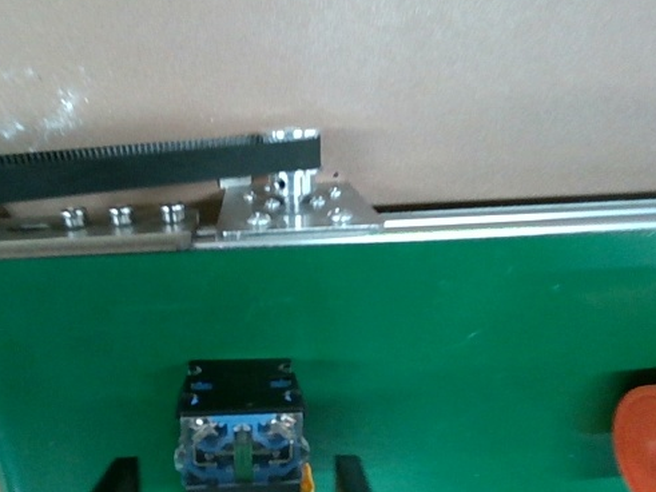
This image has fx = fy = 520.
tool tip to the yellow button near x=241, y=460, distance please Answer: about 2.7 cm
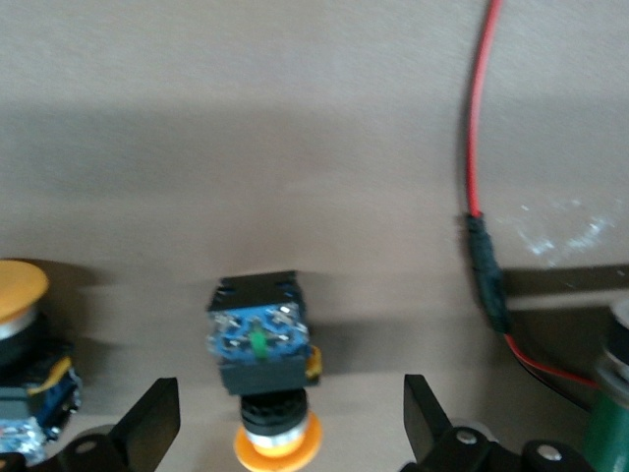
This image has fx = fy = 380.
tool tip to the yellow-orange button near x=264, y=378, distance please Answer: about 2.1 cm
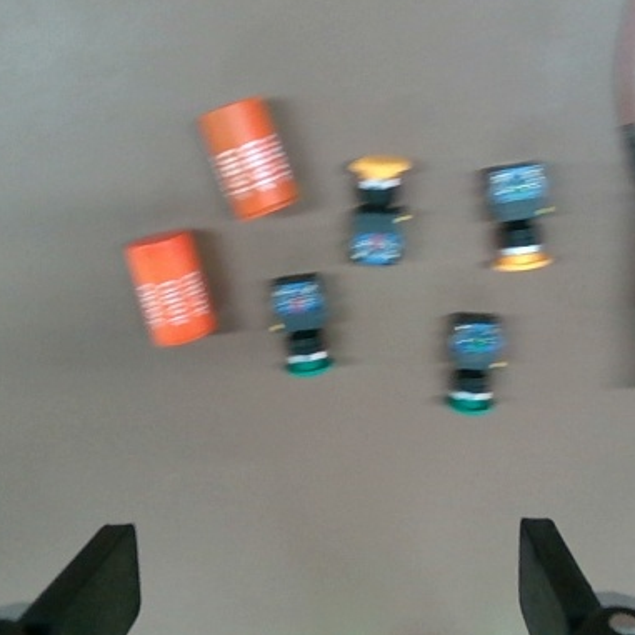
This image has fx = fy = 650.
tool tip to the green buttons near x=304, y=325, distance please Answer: about 34.3 cm
